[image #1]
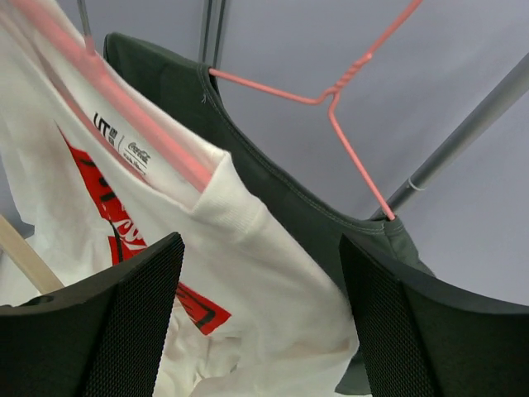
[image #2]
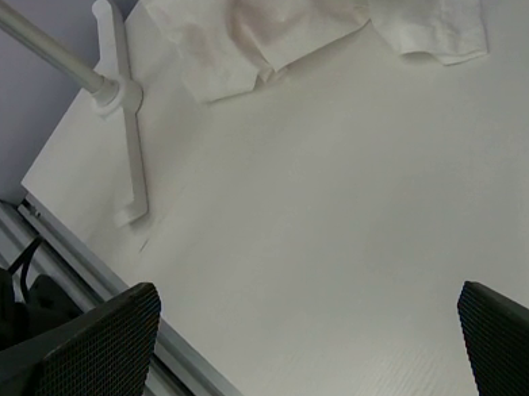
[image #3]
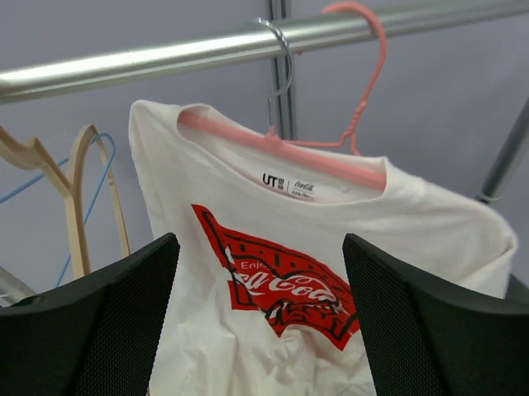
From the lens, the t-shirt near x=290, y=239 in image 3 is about 13 in away.
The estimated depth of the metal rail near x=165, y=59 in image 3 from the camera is 7 in.
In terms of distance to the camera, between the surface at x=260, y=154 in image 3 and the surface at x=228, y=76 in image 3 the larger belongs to the surface at x=228, y=76 in image 3.
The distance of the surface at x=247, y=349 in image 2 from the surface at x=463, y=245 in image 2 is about 8 in.
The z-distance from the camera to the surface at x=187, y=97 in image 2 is 24 in.
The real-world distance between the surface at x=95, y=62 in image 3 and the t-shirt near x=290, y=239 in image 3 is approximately 9 in.
